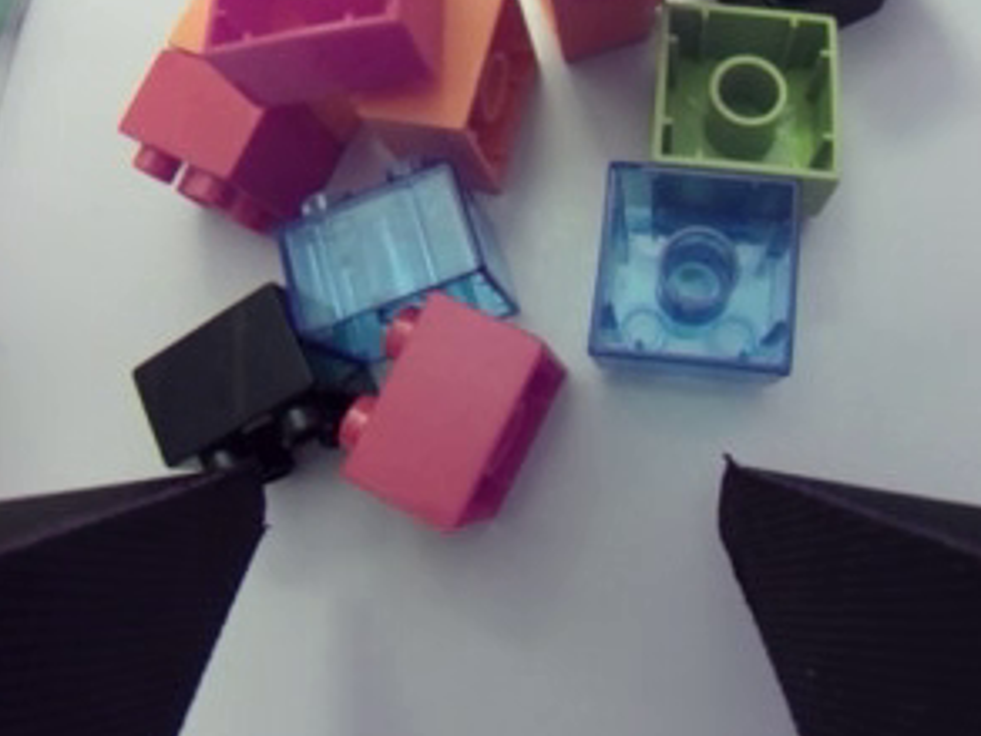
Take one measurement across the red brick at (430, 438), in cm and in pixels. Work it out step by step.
Real span ≈ 3.1 cm
Edge pixels: (396, 506), (491, 317)
Apparent span = √((491 − 396)² + (506 − 317)²) = 212 px
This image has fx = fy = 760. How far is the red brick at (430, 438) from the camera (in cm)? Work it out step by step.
Depth = focal length × real span / apparent span = 760 × 3.1 / 212 = 11.1 cm
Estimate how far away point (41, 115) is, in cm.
18.1
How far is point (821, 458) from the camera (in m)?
0.12
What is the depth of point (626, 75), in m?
0.15
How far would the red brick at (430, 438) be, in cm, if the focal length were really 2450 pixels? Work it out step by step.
Depth = focal length × real span / apparent span = 2450 × 3.1 / 212 = 35.8 cm
